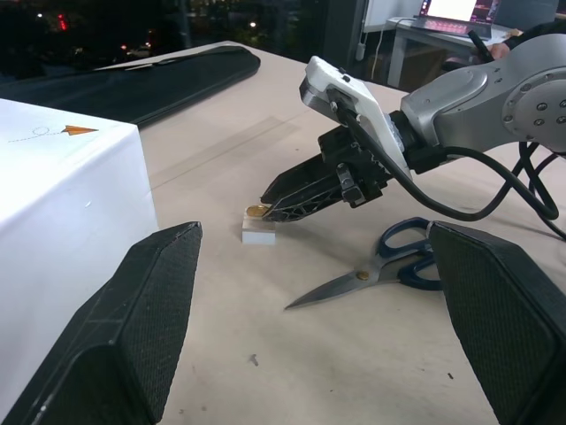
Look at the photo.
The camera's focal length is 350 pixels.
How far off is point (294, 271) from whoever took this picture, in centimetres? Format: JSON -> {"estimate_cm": 28.5}
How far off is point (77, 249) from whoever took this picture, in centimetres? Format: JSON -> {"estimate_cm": 15.4}
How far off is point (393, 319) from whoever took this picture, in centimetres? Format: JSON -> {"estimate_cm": 25.5}
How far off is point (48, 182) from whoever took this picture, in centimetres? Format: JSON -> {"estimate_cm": 13.3}
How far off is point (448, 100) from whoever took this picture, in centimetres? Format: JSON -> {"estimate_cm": 23.8}
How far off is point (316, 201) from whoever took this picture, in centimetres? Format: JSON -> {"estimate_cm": 28.6}
